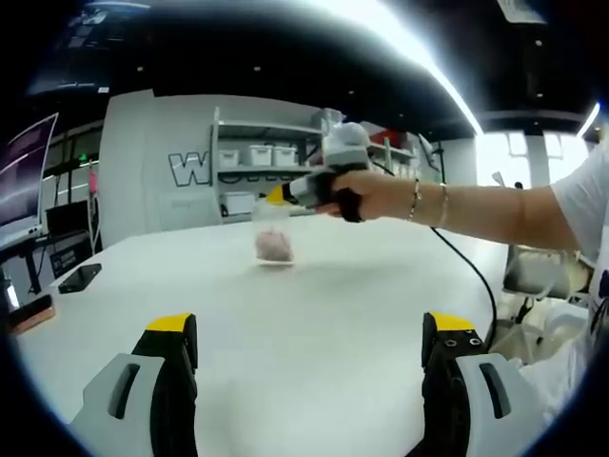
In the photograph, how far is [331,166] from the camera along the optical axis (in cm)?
29.2

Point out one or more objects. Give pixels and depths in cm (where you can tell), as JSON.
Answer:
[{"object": "clear resealable bag", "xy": [273, 237]}, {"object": "white table", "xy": [313, 324], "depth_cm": 20.0}]

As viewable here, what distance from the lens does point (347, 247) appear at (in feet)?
1.695

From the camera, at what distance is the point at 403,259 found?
1.260 feet

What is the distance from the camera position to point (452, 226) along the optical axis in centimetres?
22.6

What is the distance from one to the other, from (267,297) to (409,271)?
0.240 meters

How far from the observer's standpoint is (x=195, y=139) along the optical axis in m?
2.431

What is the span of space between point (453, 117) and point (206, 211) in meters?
5.551

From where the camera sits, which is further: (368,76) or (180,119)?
(368,76)

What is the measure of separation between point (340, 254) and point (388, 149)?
153.89 inches

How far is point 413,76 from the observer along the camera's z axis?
8.205 feet

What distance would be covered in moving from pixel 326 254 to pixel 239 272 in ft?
0.669

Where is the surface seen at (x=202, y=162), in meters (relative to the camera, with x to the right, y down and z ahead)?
(-1.547, -0.989, 2.532)

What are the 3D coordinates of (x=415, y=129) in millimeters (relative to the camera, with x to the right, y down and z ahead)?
(2949, -2749, 4463)

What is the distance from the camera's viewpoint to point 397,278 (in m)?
0.298

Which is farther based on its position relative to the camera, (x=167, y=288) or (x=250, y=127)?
(x=250, y=127)

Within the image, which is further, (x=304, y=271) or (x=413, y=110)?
(x=413, y=110)

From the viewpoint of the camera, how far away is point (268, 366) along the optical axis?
0.136 metres
